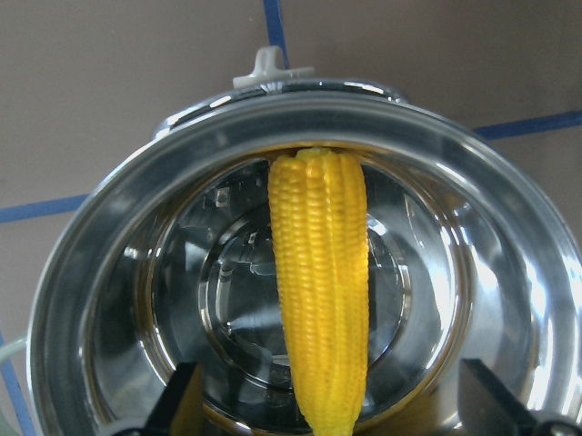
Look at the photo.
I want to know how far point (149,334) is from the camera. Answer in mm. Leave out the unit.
241
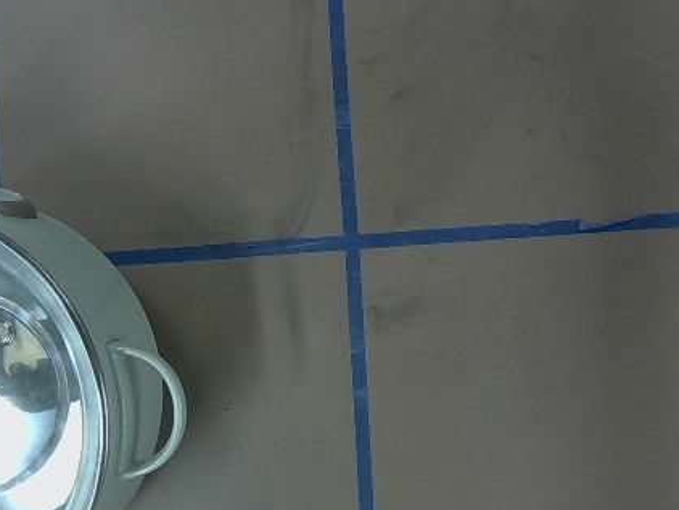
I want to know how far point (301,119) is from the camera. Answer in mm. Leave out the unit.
505
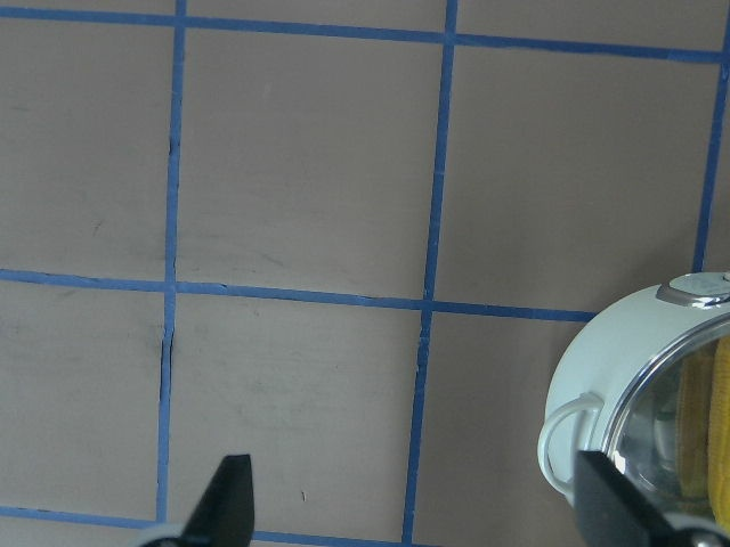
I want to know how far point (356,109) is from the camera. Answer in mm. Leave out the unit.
470
